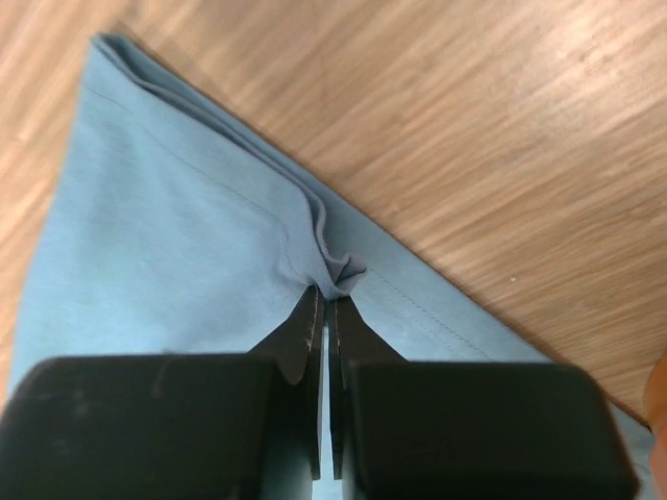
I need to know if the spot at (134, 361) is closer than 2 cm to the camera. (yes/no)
no
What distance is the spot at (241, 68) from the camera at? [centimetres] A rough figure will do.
I'd estimate 14 cm.
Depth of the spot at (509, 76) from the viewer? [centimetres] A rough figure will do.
Roughly 12 cm.
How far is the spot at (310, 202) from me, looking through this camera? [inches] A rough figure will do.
Maybe 6 in.
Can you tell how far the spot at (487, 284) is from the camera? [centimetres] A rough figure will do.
16 cm from the camera.
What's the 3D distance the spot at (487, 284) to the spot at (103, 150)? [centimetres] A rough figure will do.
It comes to 16 cm.
